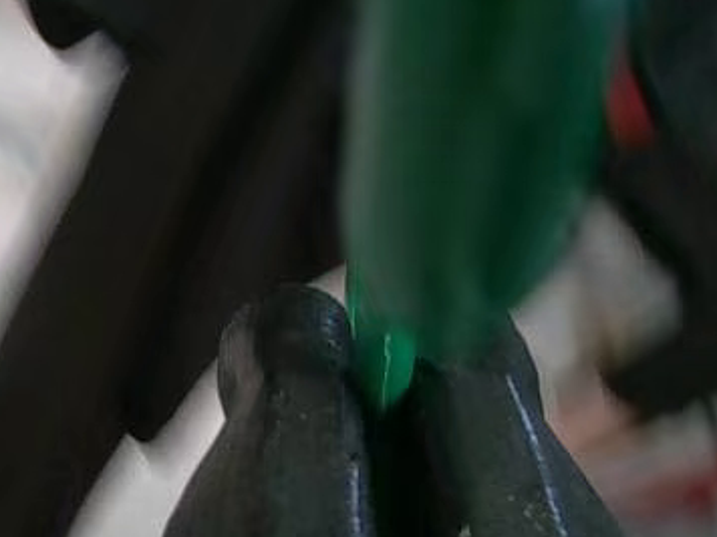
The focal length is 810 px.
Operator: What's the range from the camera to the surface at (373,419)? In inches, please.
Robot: The camera is 3.3 in from the surface at (373,419).
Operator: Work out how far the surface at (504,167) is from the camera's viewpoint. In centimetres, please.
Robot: Its depth is about 8.5 cm.
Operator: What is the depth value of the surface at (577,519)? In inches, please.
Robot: 2.5 in.
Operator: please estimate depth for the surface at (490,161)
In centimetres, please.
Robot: Roughly 8.5 cm from the viewpoint.
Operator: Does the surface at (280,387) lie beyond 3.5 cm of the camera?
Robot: Yep.
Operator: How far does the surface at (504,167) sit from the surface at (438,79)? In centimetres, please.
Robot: 1.2 cm
